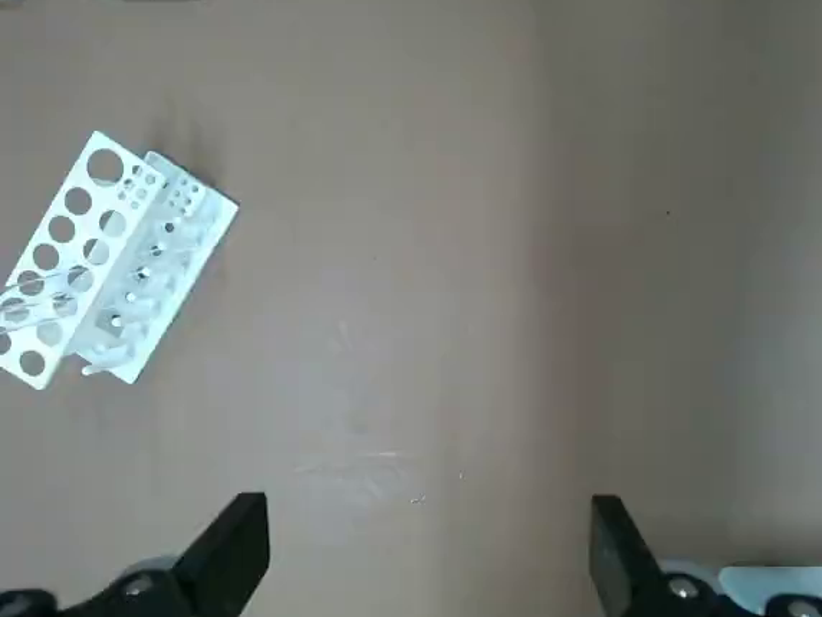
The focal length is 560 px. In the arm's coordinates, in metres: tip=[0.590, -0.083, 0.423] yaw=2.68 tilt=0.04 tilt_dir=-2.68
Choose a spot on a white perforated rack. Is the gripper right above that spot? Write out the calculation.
White perforated rack: at (132, 227)
Where the gripper would land: (452, 332)
Offset right in the image: about -0.265 m
Offset up in the image: about 0.103 m
Image right, in the arm's axes = (cos(yaw), sin(yaw)) = (cos(2.68), sin(2.68)) = (-0.895, 0.445)
Image up, in the arm's axes = (-sin(yaw), cos(yaw)) = (-0.445, -0.895)
Move = offset right * image right + offset up * image up = -0.265 * (-0.895, 0.445) + 0.103 * (-0.445, -0.895) = (0.191, -0.210) m
Goal = tip + move = (0.590, -0.083) + (0.191, -0.210) = (0.781, -0.293) m
Length of the move = sqrt(0.191^2 + (-0.210)^2) = 0.284 m
Lined up (within 0.02 m)? 0.284 >= 0.02, so no
